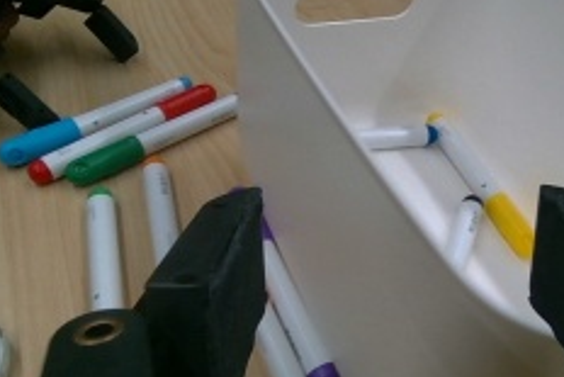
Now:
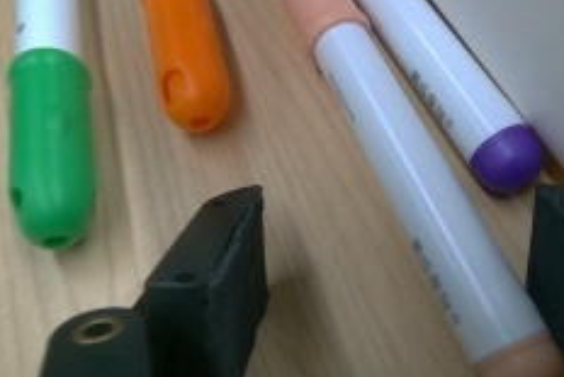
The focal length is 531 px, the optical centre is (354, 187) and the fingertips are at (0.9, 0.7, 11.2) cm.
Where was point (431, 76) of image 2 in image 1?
[294, 332]
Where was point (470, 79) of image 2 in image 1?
[311, 334]
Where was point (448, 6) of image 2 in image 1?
[305, 297]
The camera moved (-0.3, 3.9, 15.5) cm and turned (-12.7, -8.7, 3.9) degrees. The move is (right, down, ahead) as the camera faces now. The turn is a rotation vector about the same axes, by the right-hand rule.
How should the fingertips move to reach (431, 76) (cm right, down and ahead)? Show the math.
In image 1: (294, 332)
Lens distortion: small
With the camera's turn undone = (294, 332) rotated by (12.7, 8.7, -3.9) degrees = (382, 211)
Parallax in y = 211 - 76 = 135 px
Pixels from centre = 211 - 187 = 24 px
Depth = (focal length × move down - pixels from centre × move ahead) / parallax = (531 × 3.9 - 24 × 15.5) / 135 = (2070.9 - 372) / 135 = 1698.9 / 135 = 12.6 cm
Right of the camera = (x - centre x) × depth / focal length = (431 - 354) × 12.6 / 531 = 1.8 cm
Down from the camera = (y - centre y) × depth / focal length = (76 - 187) × 12.6 / 531 = -2.6 cm
From the fingertips = (right, down, depth) - fingertips = (1.8, -2.6, 12.6) - (0.9, 0.7, 11.2) = (0.9, -3.3, 1.4) cm
Is that point where the fingertips would close? no
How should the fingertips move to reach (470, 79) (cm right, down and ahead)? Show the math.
In image 1: (311, 334)
Lens distortion: small
With the camera's turn undone = (311, 334) rotated by (12.7, 8.7, -3.9) degrees = (398, 212)
Parallax in y = 212 - 79 = 133 px
Pixels from centre = 212 - 187 = 25 px
Depth = (focal length × move down - pixels from centre × move ahead) / parallax = (531 × 3.9 - 25 × 15.5) / 133 = (2070.9 - 387.5) / 133 = 1683.4 / 133 = 12.7 cm
Right of the camera = (x - centre x) × depth / focal length = (470 - 354) × 12.7 / 531 = 2.8 cm
Down from the camera = (y - centre y) × depth / focal length = (79 - 187) × 12.7 / 531 = -2.6 cm
From the fingertips = (right, down, depth) - fingertips = (2.8, -2.6, 12.7) - (0.9, 0.7, 11.2) = (1.9, -3.3, 1.5) cm
Is that point where the fingertips would close? no
